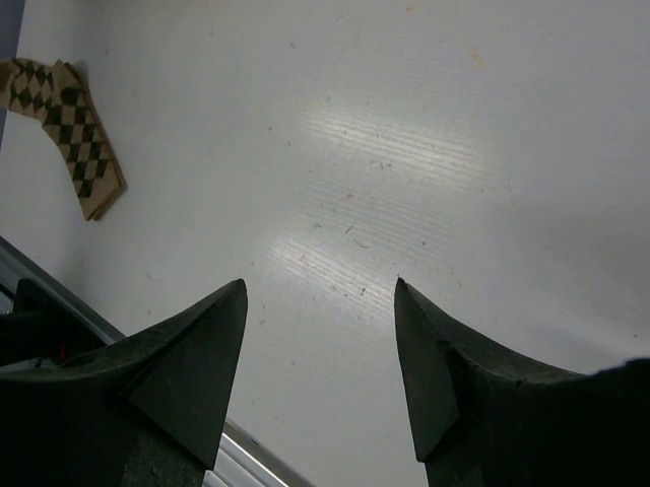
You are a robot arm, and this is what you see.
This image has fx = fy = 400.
Point (x=551, y=353) has a depth from the camera of 0.262 m.
Measured from the camera, the farther of point (x=225, y=40) and point (x=129, y=88) is point (x=129, y=88).
Looking through the camera, point (x=256, y=125) is about 0.376 m away.
